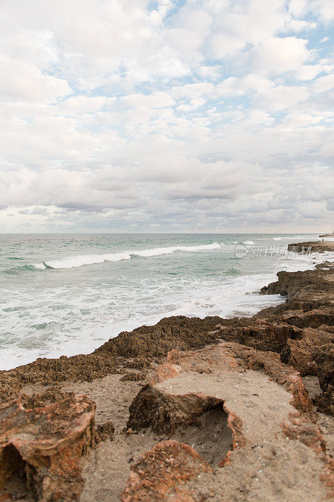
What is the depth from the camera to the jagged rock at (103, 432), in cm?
287.5
